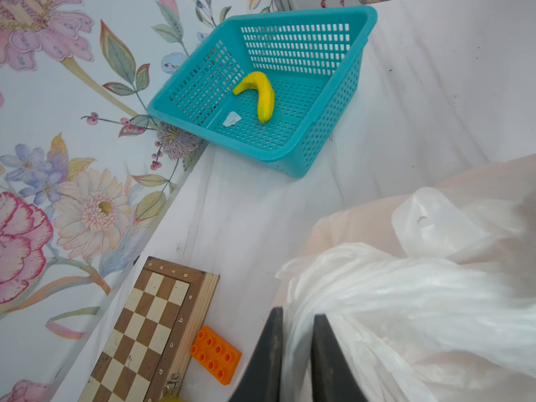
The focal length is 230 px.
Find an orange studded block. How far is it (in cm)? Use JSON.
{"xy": [216, 353], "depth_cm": 27.2}
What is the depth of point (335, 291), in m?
0.09
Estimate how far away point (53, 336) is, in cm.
36.8
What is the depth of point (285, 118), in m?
0.44
